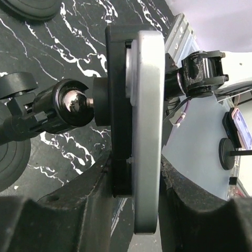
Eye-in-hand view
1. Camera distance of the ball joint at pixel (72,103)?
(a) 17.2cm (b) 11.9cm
(b)
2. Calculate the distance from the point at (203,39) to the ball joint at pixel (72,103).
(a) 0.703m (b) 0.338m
(a)
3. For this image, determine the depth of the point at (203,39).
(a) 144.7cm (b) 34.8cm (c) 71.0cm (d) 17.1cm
(c)
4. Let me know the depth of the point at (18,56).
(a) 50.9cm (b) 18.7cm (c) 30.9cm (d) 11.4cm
(c)
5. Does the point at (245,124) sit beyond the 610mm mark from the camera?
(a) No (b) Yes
(b)
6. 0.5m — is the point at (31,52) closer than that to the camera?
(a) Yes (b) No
(a)
